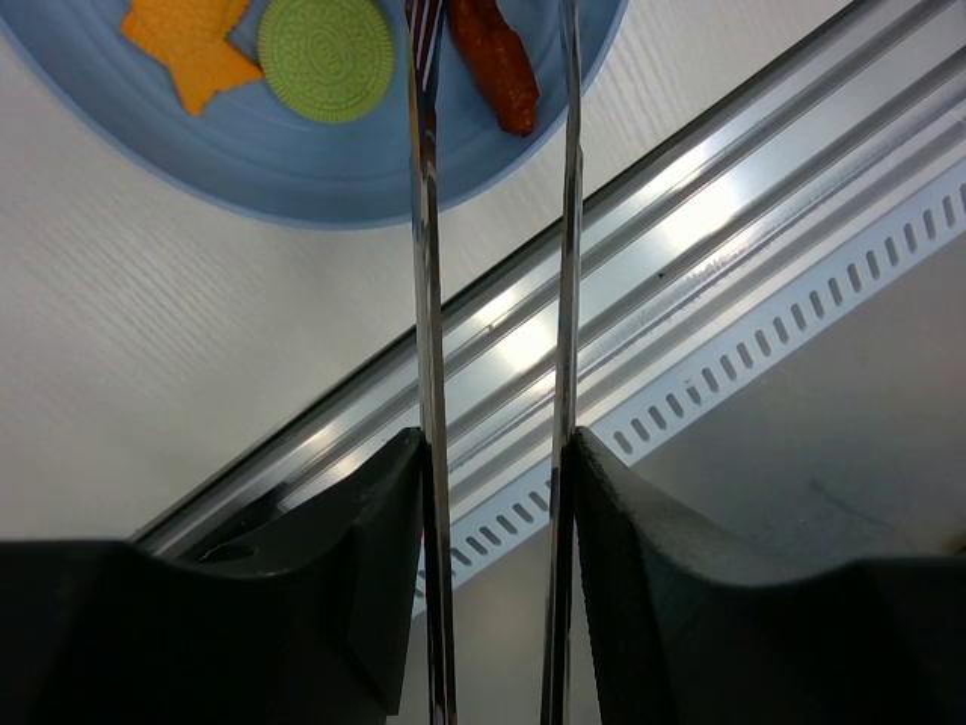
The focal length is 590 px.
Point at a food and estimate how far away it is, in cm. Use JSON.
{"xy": [491, 49], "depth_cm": 20.0}
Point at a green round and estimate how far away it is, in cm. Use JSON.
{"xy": [326, 59], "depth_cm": 19.5}
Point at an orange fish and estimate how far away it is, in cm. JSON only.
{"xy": [183, 33], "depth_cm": 18.0}
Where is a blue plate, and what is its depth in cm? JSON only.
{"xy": [249, 157], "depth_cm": 20.5}
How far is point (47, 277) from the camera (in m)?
0.218
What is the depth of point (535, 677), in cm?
39.5
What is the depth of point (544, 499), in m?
0.319
